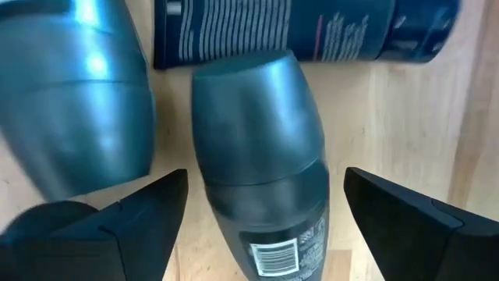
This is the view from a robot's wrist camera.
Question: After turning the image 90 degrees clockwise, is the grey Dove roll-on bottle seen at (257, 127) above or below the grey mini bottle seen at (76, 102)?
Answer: Below

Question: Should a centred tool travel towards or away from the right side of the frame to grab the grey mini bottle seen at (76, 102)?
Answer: Away from

